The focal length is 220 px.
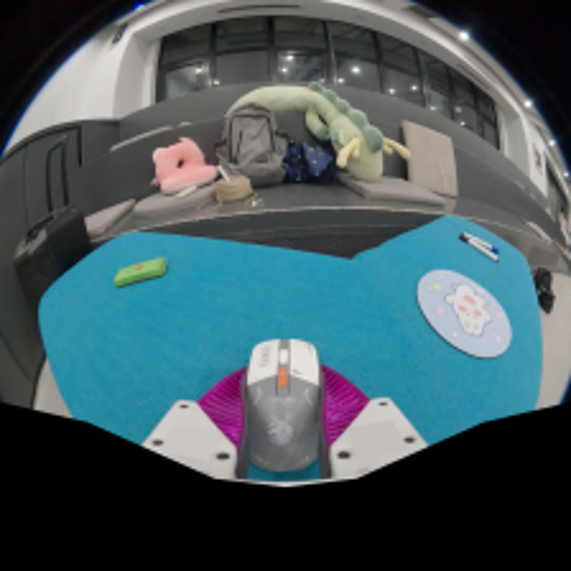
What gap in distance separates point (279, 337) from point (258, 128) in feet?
3.32

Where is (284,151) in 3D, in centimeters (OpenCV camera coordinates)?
(-0.7, -63.5, 93.3)

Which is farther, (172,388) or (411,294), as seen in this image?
(411,294)

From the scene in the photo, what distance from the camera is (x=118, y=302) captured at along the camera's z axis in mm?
302

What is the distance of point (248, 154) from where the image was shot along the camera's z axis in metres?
0.88

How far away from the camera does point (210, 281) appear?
34.6cm

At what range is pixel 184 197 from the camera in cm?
76.6

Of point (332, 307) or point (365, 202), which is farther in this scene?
point (365, 202)

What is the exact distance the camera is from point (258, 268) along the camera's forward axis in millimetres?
373

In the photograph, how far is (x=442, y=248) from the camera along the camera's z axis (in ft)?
1.41

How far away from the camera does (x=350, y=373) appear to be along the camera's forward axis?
0.20 meters

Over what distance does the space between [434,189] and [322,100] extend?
2.893 feet

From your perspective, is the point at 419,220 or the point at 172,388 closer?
the point at 172,388

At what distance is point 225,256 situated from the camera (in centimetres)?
41.8

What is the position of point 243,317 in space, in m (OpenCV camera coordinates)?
(-0.053, 0.041, 0.275)

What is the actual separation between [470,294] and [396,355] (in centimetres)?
21.1

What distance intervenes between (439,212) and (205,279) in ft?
2.91

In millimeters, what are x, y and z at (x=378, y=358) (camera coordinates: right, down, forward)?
(98, 78, 214)

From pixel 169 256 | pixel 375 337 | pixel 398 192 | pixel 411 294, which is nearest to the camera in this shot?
pixel 375 337

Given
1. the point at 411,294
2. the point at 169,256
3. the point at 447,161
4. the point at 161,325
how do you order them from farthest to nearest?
the point at 447,161, the point at 169,256, the point at 411,294, the point at 161,325

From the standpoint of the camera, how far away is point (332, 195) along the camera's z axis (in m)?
0.82

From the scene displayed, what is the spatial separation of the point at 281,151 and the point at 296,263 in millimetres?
807

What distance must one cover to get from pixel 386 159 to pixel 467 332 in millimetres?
1268
